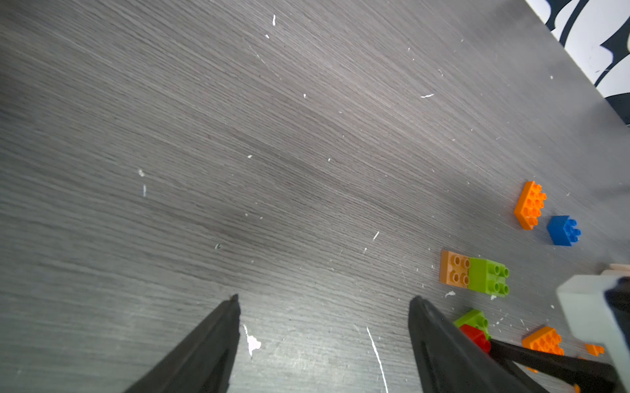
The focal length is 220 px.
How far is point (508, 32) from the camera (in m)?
0.38
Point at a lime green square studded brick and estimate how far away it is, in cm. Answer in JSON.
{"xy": [489, 273], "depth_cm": 22.6}
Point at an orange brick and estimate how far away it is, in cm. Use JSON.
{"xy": [532, 199], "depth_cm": 31.2}
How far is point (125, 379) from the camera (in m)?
0.13
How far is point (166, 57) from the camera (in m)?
0.16
